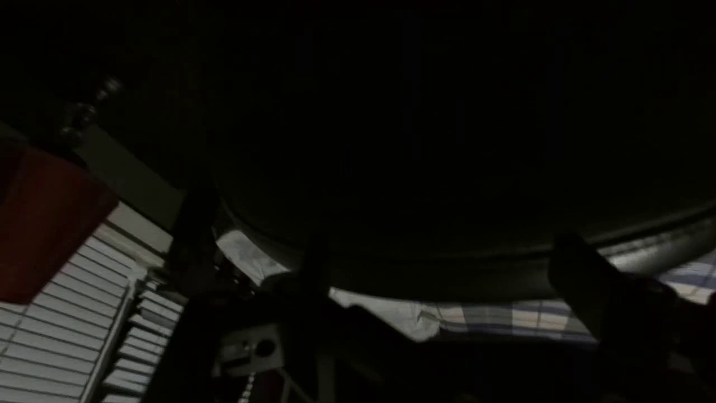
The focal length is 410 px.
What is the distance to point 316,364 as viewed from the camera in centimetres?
9.9

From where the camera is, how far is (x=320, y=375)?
0.099 m

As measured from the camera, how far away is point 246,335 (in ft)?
0.361

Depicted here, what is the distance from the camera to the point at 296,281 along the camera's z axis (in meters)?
0.117

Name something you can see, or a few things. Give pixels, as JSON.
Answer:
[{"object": "chair", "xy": [470, 196]}, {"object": "red lampshade", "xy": [50, 224]}]

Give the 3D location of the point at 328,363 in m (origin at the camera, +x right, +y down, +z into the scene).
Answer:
(-0.008, 0.038, 0.097)

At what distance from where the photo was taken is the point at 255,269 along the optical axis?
942 millimetres

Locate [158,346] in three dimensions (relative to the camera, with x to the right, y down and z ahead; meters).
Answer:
(-0.538, 0.382, 1.095)

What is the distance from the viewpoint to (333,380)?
100 mm

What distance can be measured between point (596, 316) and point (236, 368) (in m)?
0.110

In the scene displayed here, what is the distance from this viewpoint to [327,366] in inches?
3.83

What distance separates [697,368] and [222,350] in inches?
4.99

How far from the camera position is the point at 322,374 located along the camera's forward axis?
98mm
